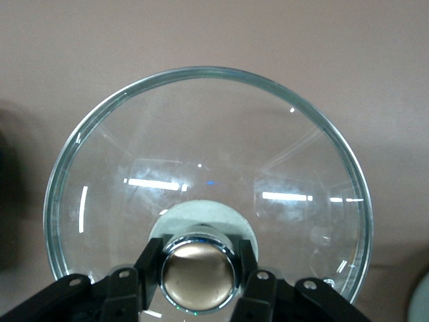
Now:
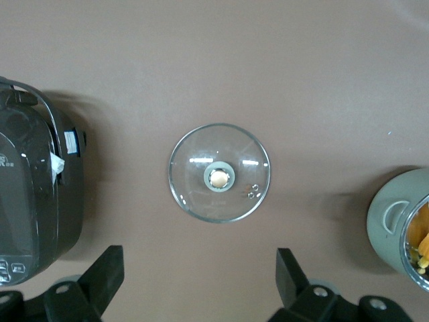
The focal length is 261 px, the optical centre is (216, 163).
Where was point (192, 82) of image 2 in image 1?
hidden
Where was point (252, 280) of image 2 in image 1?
out of view
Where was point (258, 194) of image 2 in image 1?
hidden
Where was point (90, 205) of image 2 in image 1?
[10, 250]
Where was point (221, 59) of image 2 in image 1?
[195, 51]
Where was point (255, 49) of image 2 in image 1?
[248, 36]
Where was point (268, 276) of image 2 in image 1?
out of view
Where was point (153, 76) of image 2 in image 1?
[95, 73]
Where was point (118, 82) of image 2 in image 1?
[45, 80]
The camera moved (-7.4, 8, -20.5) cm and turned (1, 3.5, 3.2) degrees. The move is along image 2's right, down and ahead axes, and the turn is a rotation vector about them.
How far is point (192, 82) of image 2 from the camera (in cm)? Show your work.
Same point in image 1: hidden, so can't triangulate
Depth by eye ≈ 59.2 cm
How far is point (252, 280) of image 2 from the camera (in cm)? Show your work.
Same point in image 1: out of view, so can't triangulate
Depth by eye ≈ 65.4 cm
